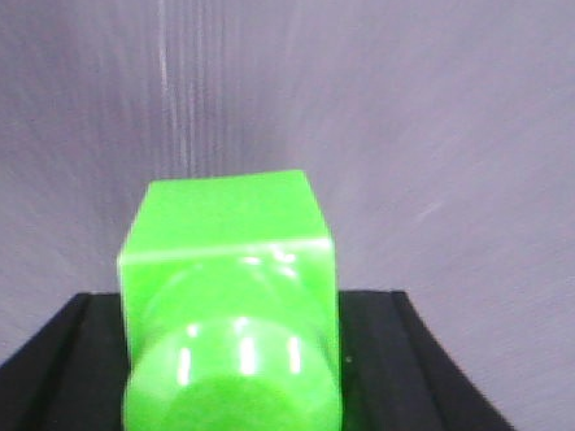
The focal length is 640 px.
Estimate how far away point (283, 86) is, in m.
0.18
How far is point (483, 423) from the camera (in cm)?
7.4
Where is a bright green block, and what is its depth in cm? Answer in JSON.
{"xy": [234, 403], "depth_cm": 8.1}
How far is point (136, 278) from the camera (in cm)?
9.0
